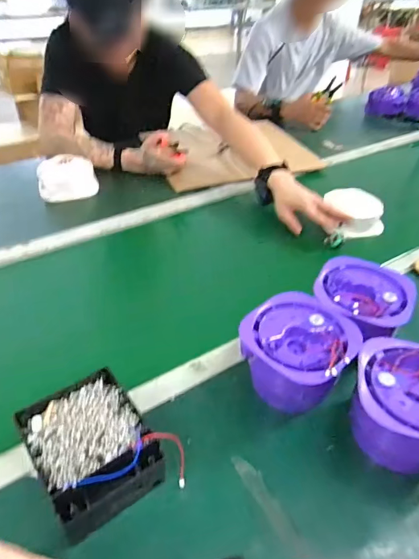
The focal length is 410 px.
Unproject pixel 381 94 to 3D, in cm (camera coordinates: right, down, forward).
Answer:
(71.3, -76.7, 170.3)

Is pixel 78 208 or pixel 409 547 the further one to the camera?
pixel 78 208

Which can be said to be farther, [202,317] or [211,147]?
[211,147]

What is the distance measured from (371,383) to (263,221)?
0.600 metres

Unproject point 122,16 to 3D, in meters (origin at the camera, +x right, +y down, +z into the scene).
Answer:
(-0.213, -0.645, 1.006)

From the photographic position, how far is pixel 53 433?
0.456 m

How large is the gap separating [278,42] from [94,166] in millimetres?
1030

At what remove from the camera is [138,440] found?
45.9 cm

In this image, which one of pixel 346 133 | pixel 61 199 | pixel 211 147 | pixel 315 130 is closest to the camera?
pixel 61 199

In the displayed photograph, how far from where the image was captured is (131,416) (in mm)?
478

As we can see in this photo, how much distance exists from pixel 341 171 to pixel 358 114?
0.328 m

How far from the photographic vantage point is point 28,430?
463 millimetres

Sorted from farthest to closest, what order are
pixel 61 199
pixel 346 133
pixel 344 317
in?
pixel 346 133
pixel 61 199
pixel 344 317

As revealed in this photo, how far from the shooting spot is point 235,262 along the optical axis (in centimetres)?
105.7

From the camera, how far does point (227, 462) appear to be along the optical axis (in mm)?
510

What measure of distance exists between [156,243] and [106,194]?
0.638 feet

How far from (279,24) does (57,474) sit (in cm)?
174.6

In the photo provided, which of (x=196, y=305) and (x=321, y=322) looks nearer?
(x=321, y=322)

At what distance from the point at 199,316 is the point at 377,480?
0.640 metres

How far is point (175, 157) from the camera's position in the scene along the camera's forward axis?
1043mm

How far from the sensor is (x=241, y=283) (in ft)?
3.386

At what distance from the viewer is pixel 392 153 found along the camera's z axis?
5.465ft

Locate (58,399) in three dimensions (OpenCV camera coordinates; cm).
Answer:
(-18.0, 14.4, 48.9)
